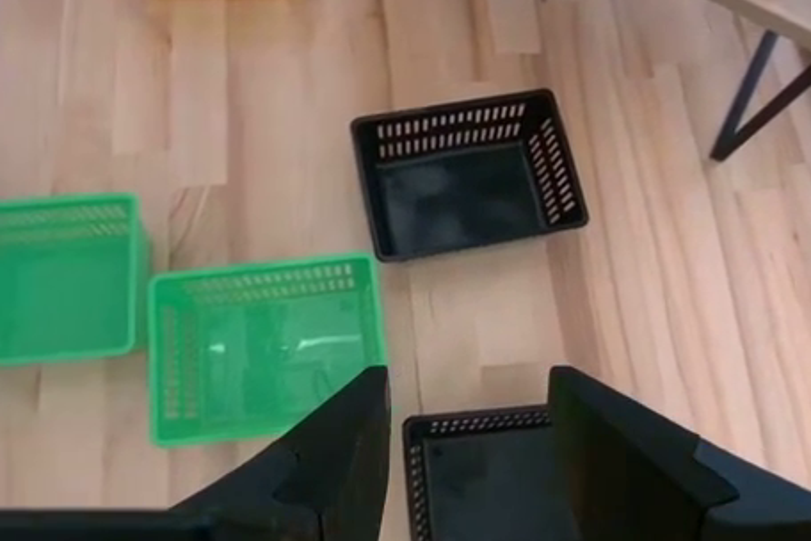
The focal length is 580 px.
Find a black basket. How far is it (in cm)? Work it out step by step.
Position in the image: (468, 171)
Edge pixels: (457, 104), (482, 244)
Apparent size = √((482 - 457)² + (244 - 104)²) = 142 px
Real size ≈ 10.9 cm
Depth = focal length · real size / apparent size = 580 · 10.9 / 142 = 44.5 cm
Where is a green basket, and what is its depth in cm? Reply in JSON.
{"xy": [267, 330], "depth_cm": 43.2}
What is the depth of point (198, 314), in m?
0.427
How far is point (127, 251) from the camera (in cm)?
43.9
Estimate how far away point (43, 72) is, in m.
0.477
